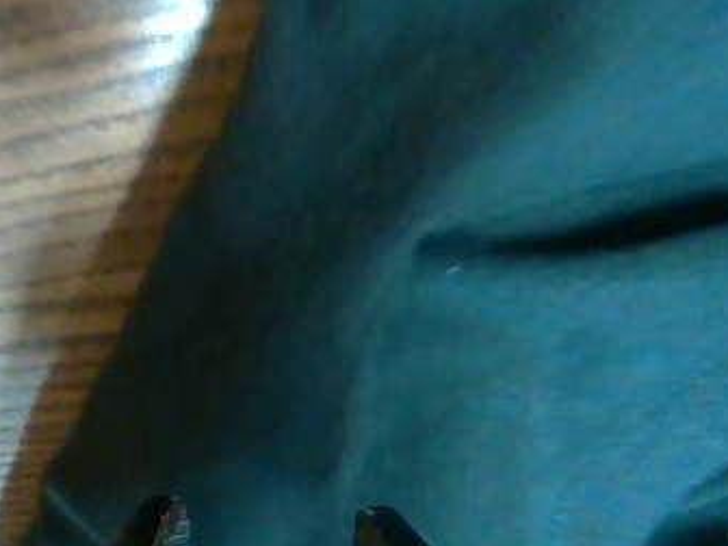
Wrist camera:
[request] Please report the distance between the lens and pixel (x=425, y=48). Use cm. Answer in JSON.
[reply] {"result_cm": 13.6}
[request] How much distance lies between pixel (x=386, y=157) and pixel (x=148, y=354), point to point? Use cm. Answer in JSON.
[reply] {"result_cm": 6.7}
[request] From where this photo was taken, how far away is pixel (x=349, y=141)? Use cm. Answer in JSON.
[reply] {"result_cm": 14.0}
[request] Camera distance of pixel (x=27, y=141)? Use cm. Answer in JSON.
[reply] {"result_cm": 12.8}
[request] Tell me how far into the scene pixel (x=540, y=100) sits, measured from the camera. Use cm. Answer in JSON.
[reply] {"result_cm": 14.0}
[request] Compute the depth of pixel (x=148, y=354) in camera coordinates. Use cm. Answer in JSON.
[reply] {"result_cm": 15.2}
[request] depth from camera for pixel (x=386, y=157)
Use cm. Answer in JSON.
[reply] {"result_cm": 14.1}
